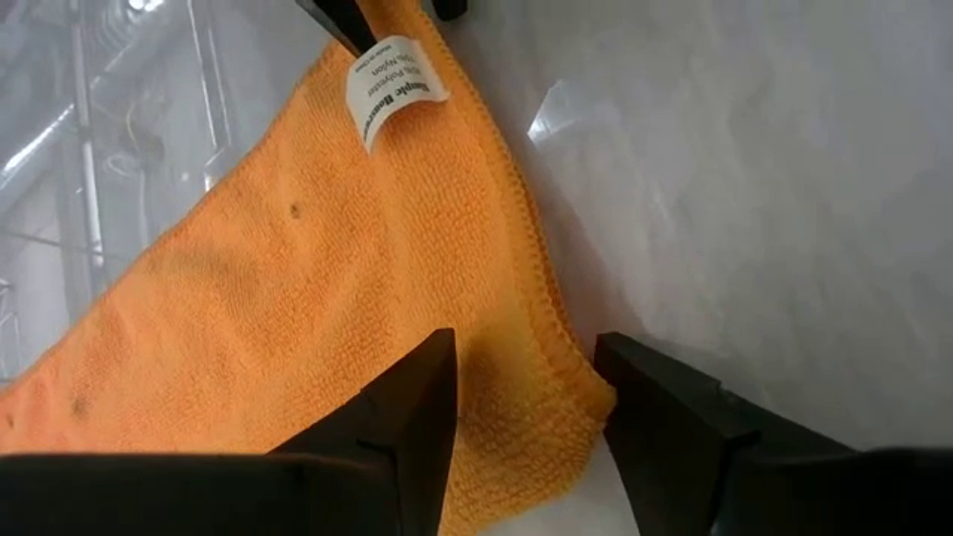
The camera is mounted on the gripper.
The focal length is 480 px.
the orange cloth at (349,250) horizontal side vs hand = Left
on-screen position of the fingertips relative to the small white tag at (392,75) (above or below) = Below
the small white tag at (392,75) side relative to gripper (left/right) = Left
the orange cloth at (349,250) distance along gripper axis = 1.2 in
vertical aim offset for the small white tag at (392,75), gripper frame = Up: 2.4 in
